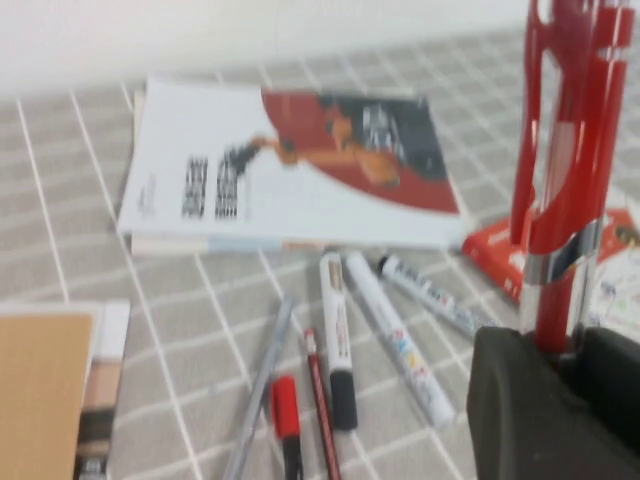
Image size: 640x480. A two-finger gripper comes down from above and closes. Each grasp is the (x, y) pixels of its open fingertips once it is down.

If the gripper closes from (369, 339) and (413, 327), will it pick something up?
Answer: Yes

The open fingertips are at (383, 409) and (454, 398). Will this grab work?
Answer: No

